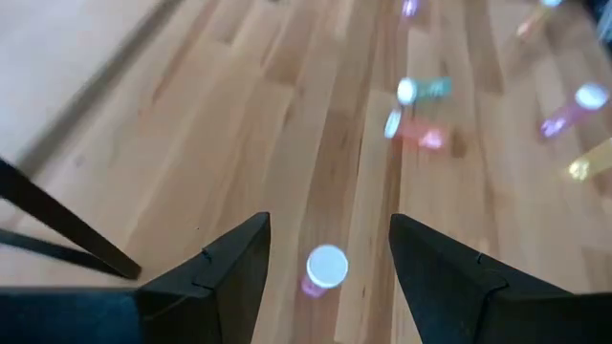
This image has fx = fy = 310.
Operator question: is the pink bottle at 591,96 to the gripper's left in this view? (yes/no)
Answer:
No
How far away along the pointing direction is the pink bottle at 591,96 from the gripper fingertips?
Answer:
About 23.9 centimetres
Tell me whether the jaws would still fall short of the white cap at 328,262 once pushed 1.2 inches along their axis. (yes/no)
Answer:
Yes
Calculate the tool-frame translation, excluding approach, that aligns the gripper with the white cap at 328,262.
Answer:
Right: 0.3 centimetres and down: 6.8 centimetres
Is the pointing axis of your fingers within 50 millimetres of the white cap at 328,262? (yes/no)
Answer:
No
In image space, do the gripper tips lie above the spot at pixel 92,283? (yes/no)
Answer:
Yes
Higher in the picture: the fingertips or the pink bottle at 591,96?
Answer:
The pink bottle at 591,96
